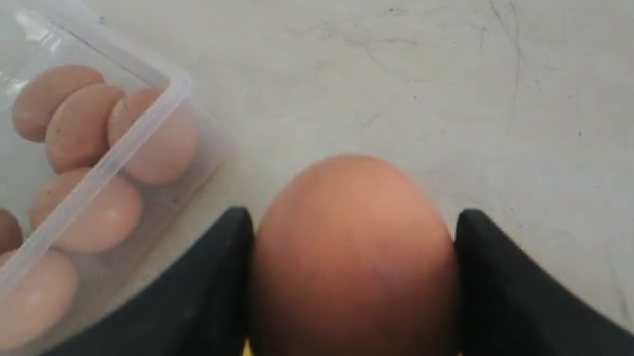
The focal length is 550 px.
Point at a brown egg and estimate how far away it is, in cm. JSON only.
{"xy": [355, 283], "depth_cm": 9.6}
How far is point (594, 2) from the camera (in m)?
0.270
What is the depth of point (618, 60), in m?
0.246
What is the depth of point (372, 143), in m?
0.271
